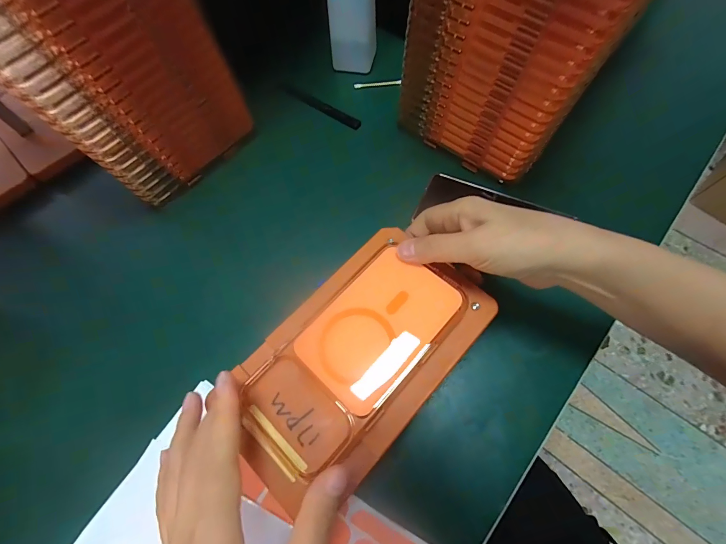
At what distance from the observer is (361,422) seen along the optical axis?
21.3 centimetres

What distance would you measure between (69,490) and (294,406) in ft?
1.21

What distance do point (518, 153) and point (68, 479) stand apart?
613 mm

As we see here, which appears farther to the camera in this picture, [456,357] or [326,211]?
[326,211]

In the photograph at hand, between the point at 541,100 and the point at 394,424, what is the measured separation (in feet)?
0.93

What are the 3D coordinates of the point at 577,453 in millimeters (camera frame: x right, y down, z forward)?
(591, 499, 923)

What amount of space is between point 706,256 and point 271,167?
1.45 metres

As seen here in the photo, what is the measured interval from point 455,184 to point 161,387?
54.4 centimetres

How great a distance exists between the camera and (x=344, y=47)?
1.428 ft

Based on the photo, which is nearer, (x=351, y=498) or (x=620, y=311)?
(x=620, y=311)

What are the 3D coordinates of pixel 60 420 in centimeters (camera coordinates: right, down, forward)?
(-36.5, 17.9, 40.3)

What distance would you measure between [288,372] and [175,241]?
534 millimetres

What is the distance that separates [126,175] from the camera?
0.34 metres

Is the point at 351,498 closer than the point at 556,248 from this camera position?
No

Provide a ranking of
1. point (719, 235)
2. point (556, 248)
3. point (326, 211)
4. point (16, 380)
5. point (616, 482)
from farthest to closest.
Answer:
point (719, 235) → point (616, 482) → point (326, 211) → point (16, 380) → point (556, 248)

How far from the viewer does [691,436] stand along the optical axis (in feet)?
3.05

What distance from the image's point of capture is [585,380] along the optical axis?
39.17 inches

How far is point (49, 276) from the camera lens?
0.46 m

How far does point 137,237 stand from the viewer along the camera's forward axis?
0.59 meters

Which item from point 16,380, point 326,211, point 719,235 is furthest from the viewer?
point 719,235

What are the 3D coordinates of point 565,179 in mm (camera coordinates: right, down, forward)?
(450, -207, 746)

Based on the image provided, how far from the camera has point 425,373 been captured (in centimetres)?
23.5

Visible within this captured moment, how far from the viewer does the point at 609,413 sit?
961mm
